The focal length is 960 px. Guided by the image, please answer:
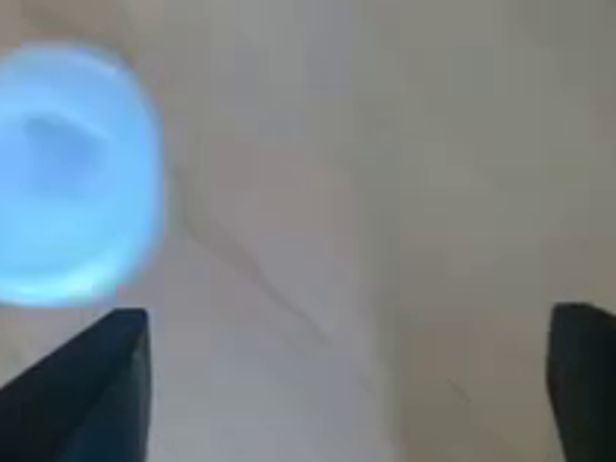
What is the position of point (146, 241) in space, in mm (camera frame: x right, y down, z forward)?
(-33, 2, 191)

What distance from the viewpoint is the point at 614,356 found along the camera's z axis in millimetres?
93

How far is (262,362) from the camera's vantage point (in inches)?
7.94

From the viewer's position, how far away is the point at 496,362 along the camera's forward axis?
212mm

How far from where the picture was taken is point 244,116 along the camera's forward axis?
18.8cm

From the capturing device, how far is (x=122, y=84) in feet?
0.599

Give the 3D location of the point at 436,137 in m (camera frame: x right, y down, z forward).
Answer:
(0.026, -0.019, 0.197)

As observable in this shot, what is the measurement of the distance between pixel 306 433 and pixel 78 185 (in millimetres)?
72

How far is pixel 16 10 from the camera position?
0.176 meters

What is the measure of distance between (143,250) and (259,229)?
2.4cm

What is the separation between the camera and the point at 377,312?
204mm

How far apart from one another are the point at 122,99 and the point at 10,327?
0.051m

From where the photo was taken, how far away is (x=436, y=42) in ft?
0.630

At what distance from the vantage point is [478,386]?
0.696ft

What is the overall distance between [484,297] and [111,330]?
123 millimetres

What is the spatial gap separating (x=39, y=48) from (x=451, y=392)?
0.112 m

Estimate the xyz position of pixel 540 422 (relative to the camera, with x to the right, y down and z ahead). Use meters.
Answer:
(0.051, 0.042, 0.217)

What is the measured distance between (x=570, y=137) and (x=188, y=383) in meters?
0.094
